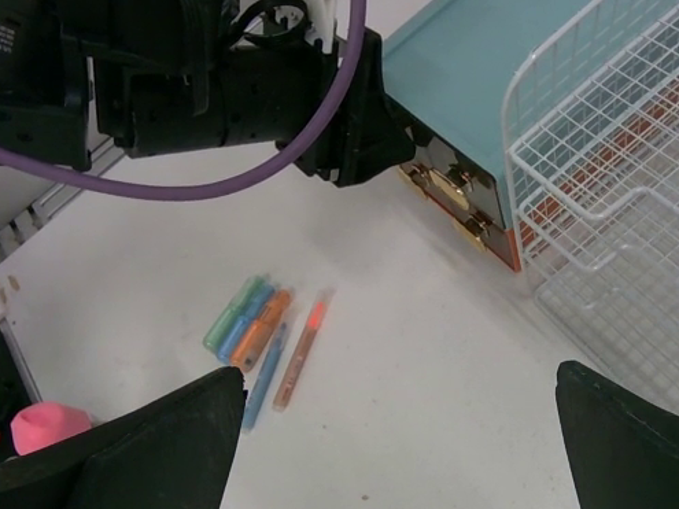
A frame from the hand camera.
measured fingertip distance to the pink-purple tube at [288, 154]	20.8 cm
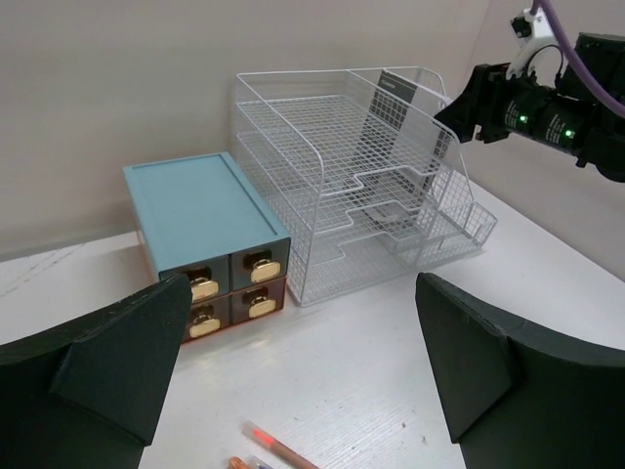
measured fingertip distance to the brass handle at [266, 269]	32.6 cm
